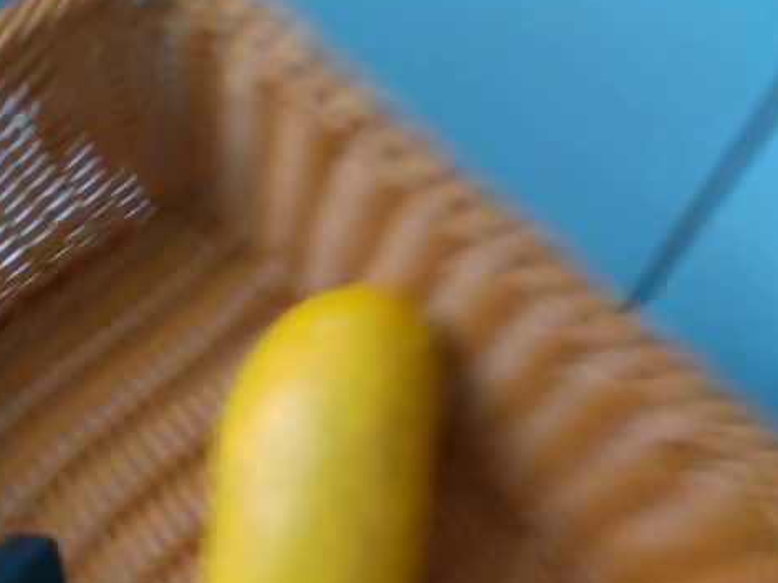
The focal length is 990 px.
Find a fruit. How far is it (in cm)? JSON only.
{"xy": [323, 466], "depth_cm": 27.3}
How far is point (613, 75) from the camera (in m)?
0.411
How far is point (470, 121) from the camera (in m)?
0.408
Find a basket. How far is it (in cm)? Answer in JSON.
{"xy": [143, 166], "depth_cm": 35.9}
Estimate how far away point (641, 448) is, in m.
0.291
